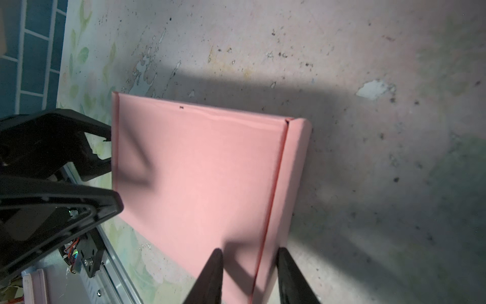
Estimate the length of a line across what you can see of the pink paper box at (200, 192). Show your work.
True size ≈ 9.9 cm
Edge pixels: (189, 272), (212, 107)
Size in the image = √((212 - 189)² + (272 - 107)²) = 167 px
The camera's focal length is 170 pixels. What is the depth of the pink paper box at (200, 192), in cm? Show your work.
Depth = focal length · true size / size in the image = 170 · 9.9 / 167 = 10.1 cm
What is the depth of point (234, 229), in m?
0.09
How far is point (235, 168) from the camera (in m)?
0.09
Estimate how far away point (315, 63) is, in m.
0.11
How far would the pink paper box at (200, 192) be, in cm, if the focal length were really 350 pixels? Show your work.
Depth = focal length · true size / size in the image = 350 · 9.9 / 167 = 20.7 cm
